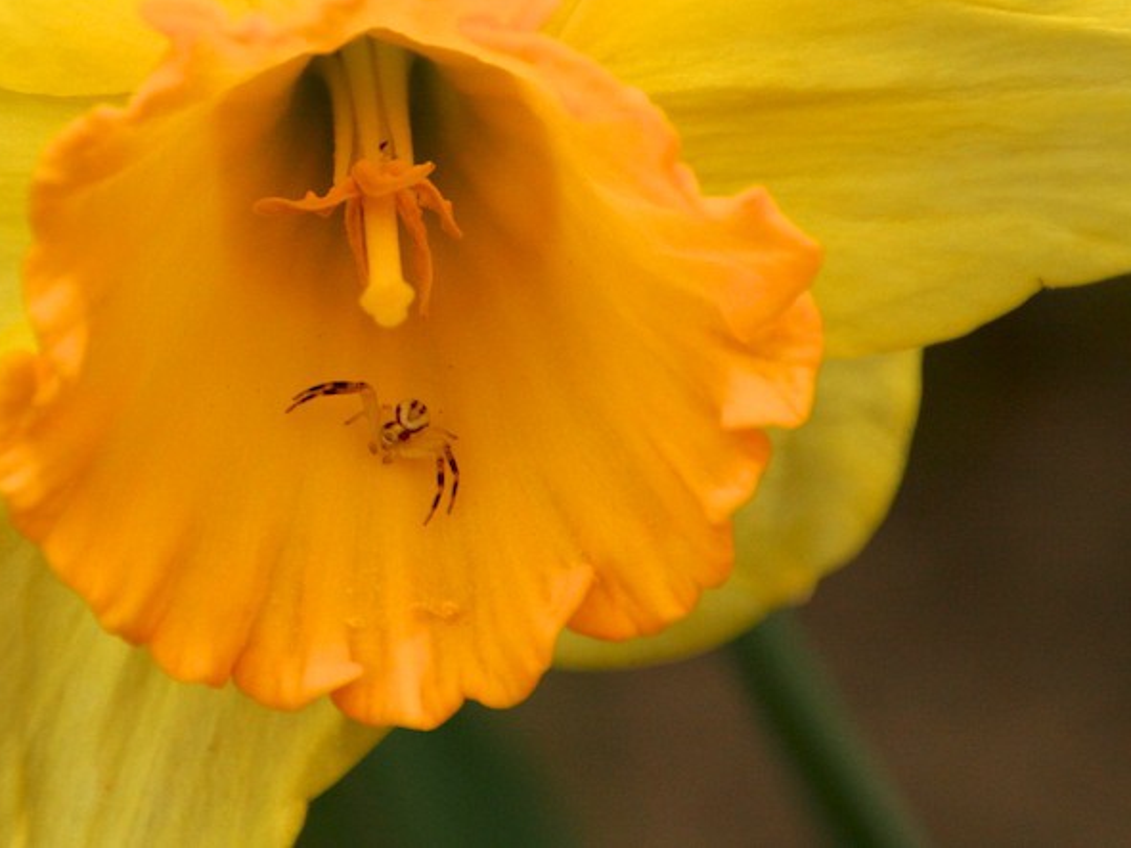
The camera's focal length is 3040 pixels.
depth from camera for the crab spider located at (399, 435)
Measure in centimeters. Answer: It's 13.4 cm away.
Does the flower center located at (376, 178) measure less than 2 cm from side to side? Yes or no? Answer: Yes.
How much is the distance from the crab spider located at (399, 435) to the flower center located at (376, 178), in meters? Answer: ~0.013 m
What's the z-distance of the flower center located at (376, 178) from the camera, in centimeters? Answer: It's about 13.9 cm away.
